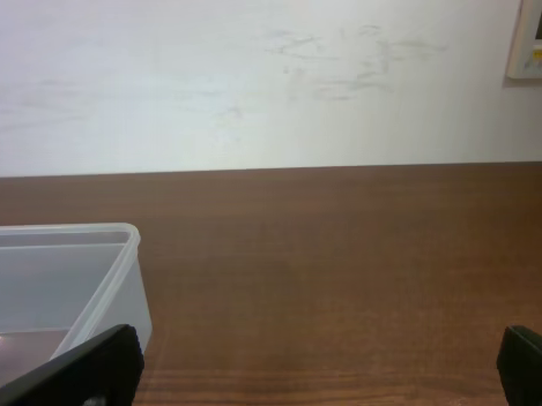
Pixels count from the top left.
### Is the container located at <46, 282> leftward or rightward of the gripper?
Left.

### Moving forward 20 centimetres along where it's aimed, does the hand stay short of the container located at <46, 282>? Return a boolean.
False

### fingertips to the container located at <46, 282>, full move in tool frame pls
Left by 21.5 centimetres, down by 10.6 centimetres, forward by 17.0 centimetres.

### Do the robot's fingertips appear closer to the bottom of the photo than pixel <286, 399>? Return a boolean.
False.

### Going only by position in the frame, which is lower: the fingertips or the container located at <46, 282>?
The fingertips.

